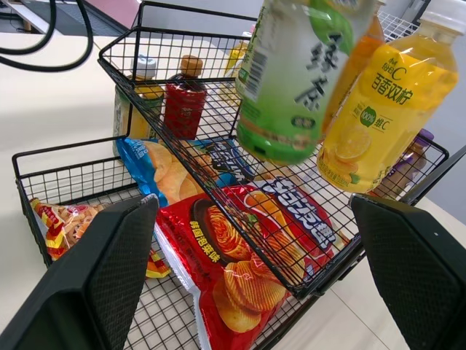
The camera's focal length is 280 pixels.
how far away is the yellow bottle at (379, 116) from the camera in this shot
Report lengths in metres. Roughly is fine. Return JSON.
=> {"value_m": 0.21}
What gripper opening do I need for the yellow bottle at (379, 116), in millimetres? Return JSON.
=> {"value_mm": 60}
